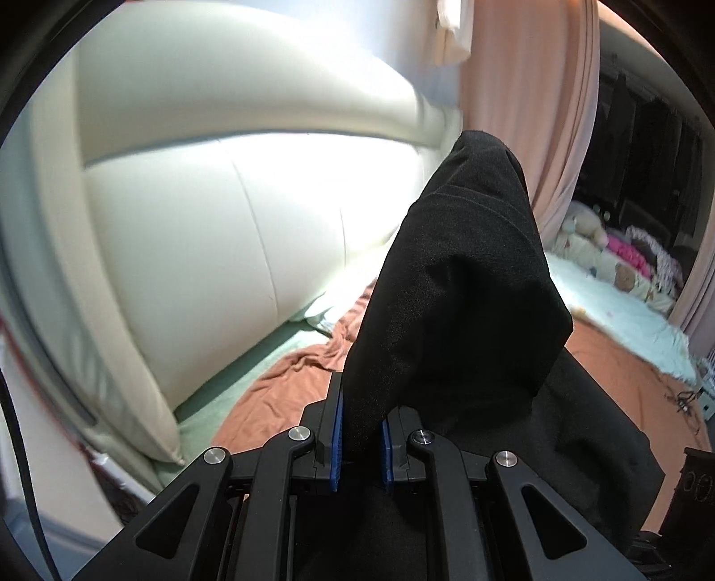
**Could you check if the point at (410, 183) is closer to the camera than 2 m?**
yes

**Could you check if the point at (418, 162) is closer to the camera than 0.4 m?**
no

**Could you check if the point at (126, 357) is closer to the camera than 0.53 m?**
yes

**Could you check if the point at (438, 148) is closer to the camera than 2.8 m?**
yes

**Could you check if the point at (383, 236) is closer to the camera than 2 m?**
yes

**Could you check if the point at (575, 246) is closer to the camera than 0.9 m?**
no

